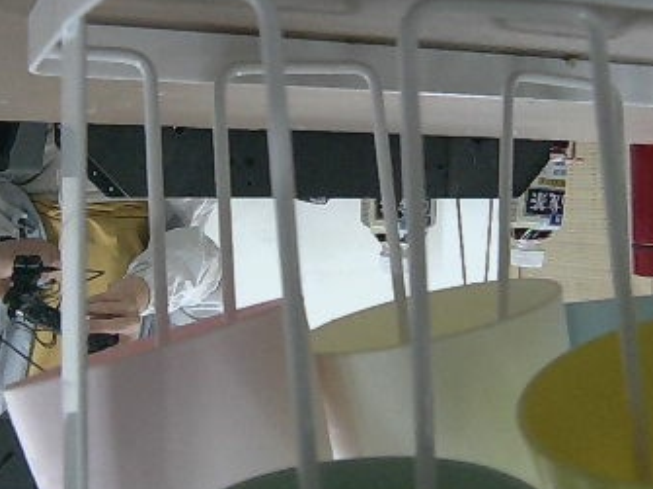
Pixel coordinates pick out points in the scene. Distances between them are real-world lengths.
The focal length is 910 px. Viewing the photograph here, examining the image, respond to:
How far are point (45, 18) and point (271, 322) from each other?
0.267 feet

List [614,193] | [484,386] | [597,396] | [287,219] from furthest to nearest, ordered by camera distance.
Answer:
1. [484,386]
2. [597,396]
3. [614,193]
4. [287,219]

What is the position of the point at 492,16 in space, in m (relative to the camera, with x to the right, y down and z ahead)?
(0.041, -0.056, 0.221)

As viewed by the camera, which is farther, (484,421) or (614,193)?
(484,421)

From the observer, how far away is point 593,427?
0.185 m

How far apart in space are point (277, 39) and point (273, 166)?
20mm

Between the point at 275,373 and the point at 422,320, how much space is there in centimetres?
5.8

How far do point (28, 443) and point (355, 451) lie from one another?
80 millimetres

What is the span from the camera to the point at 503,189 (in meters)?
0.260

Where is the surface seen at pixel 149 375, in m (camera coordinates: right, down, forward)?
(-0.037, 0.027, 0.190)

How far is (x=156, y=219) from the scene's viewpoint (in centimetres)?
21.8

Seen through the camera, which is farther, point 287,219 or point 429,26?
point 429,26

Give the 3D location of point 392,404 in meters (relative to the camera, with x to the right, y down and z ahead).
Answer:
(0.016, 0.038, 0.223)

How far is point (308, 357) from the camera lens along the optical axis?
0.151 m

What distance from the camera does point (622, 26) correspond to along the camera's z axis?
237mm

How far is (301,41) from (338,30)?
0.053ft

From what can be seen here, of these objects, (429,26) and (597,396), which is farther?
(429,26)

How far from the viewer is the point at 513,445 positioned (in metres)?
0.225

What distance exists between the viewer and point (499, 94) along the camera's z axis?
11.07 inches

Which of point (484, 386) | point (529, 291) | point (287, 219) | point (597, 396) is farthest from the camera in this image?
point (529, 291)

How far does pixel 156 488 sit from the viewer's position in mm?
193

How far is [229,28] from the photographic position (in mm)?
237

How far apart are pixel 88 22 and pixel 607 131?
131 mm
